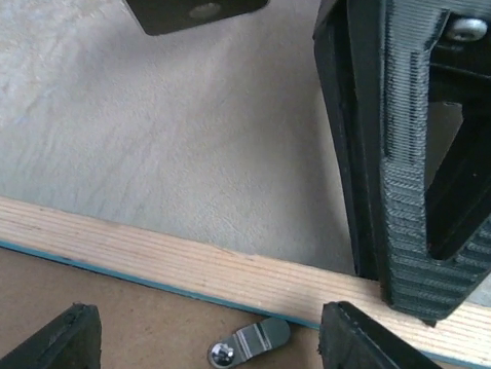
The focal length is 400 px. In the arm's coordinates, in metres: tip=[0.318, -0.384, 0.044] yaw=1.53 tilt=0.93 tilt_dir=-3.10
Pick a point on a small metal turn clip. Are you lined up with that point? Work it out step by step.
Small metal turn clip: pixel (251, 341)
Going straight down, the gripper lands at: (219, 338)
Offset right in the image ≈ 0.009 m
Offset up in the image ≈ -0.002 m
Image right, in the arm's axes = (cos(yaw), sin(yaw)) = (cos(1.53), sin(1.53)) = (0.041, 0.999)
Image up, in the arm's axes = (-sin(yaw), cos(yaw)) = (-0.999, 0.041)
Move = offset right × image right + offset up × image up = 0.009 × (0.041, 0.999) + (-0.002) × (-0.999, 0.041) = (0.002, 0.009) m
Goal = tip + move = (0.318, -0.384) + (0.002, 0.009) = (0.320, -0.375) m
Length of the move = √(0.002² + 0.009²) = 0.009 m
Lined up (within 0.02 m)? 0.009 < 0.02, so yes
